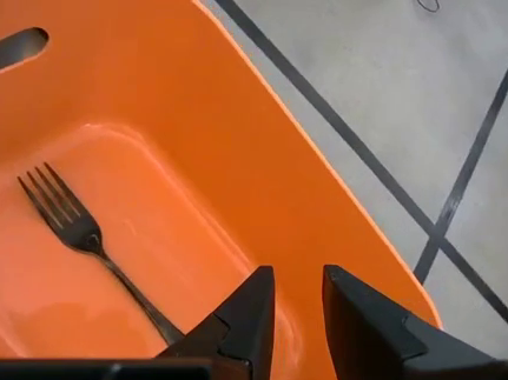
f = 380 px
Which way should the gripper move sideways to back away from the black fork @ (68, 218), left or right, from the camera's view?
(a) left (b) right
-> (b)
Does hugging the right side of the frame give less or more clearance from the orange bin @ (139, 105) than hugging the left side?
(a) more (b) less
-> (a)
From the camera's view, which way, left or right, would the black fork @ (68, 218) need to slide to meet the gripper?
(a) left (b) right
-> (b)
